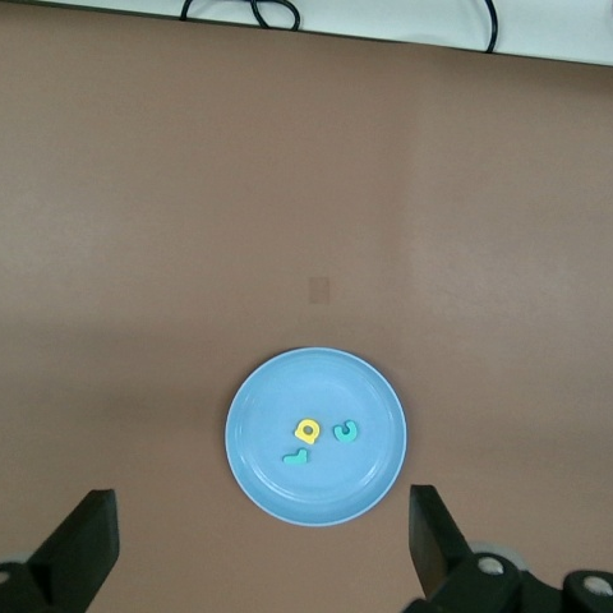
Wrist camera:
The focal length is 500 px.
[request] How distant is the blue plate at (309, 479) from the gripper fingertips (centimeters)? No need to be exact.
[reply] 42
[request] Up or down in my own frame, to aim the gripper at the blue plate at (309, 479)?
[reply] down
